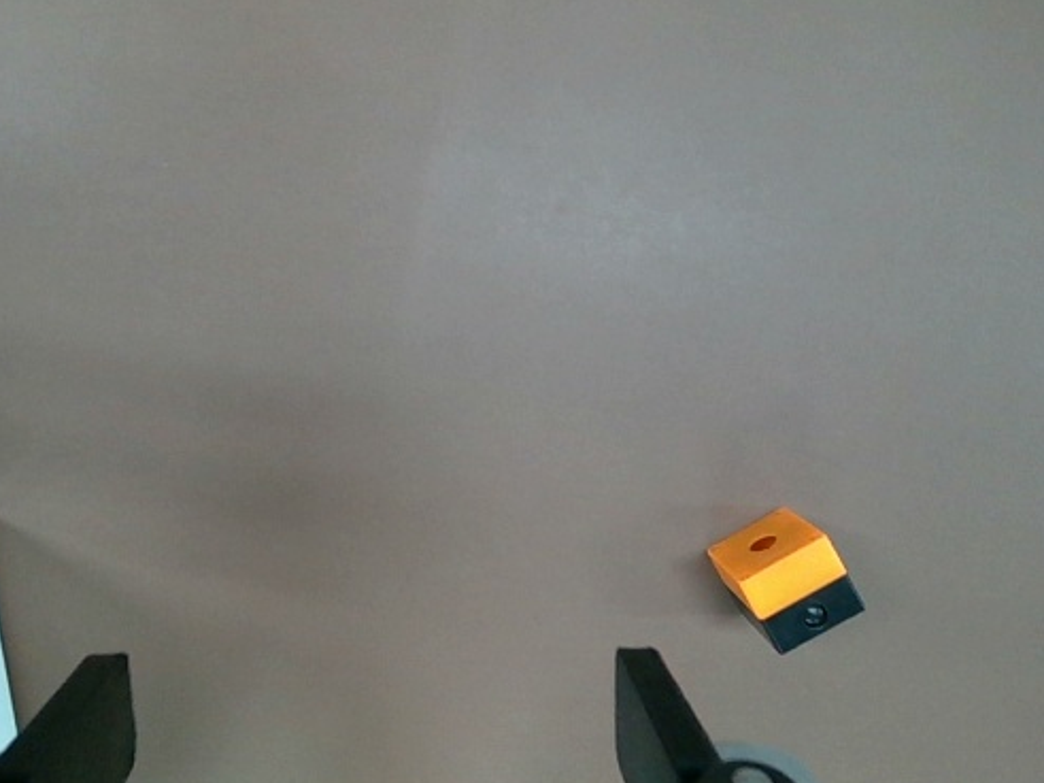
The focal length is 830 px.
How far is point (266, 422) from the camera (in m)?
0.651
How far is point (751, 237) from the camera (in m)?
0.633
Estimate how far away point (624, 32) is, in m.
0.616
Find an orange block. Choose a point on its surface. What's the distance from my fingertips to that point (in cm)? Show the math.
Where the fingertips would meet: at (373, 664), depth ≈ 16.4 cm
Orange block: at (775, 562), depth ≈ 58.8 cm
Ahead = object depth - fingertip depth = 58.8 - 16.4 = 42.4 cm
Right of the fingertips ≈ 26.0 cm
Down from the fingertips ≈ 8.2 cm
Distance = sqrt(ahead^2 + right^2 + down^2) = sqrt(42.4^2 + 26.0^2 + 8.2^2) = 50.4 cm
